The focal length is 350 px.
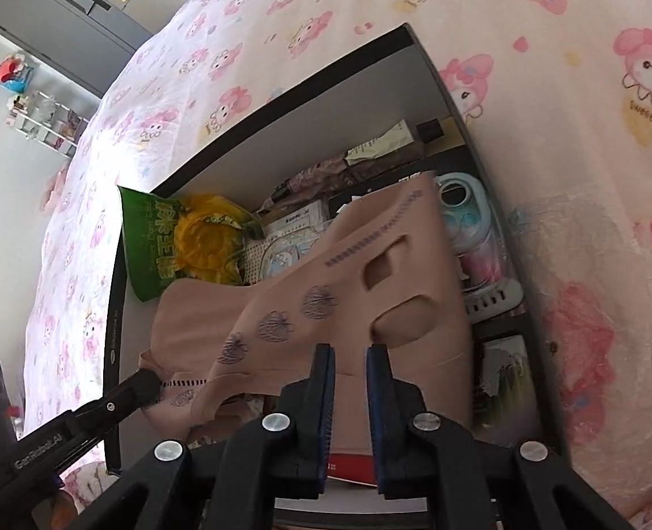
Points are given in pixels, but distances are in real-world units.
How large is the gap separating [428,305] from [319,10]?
1.537 ft

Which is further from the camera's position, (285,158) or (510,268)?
(285,158)

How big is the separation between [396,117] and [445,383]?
0.179m

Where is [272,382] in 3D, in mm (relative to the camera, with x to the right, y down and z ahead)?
(-27, 57, 166)

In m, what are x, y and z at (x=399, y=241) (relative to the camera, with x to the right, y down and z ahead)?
(0.030, -0.009, 0.142)

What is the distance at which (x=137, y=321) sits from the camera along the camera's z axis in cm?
27.0

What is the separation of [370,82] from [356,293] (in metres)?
0.137

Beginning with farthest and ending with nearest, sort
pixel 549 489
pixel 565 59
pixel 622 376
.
pixel 565 59
pixel 622 376
pixel 549 489

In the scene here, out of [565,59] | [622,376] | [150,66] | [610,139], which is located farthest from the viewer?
[150,66]

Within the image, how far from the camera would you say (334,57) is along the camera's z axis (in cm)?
34.0

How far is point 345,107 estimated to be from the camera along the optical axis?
0.214 meters

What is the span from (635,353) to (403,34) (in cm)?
21.5

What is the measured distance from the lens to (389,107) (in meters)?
0.217

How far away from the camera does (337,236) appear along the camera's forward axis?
16.3 centimetres

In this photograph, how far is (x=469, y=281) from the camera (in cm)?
16.2

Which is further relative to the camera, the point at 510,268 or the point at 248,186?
the point at 248,186

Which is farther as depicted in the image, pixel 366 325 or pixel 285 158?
pixel 285 158

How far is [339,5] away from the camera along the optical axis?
0.380 m

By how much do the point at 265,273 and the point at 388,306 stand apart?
142mm

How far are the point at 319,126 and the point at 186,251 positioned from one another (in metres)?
0.133

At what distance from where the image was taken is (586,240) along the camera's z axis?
0.506 feet

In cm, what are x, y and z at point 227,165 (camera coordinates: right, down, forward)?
(-7.4, -7.4, 24.9)

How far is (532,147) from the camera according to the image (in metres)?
0.187
